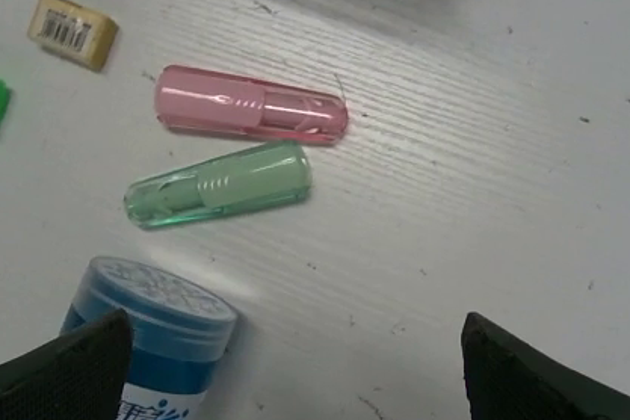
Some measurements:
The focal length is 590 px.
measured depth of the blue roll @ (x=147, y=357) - 217 millimeters
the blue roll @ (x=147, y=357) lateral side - left
